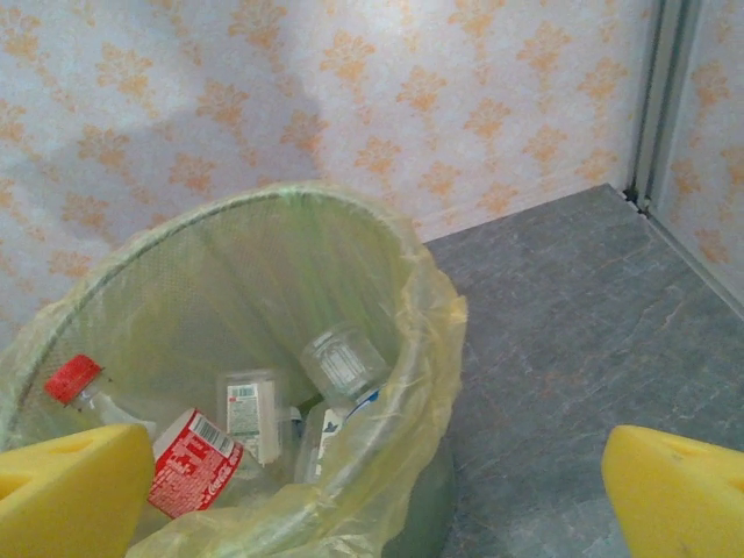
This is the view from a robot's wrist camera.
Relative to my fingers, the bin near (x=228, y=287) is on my left.
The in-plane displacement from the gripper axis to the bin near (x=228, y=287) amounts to 0.13 m to the left and 0.11 m down.
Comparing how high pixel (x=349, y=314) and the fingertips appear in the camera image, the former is higher.
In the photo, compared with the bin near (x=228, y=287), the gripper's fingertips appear lower.
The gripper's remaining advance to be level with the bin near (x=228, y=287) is 0.28 m.
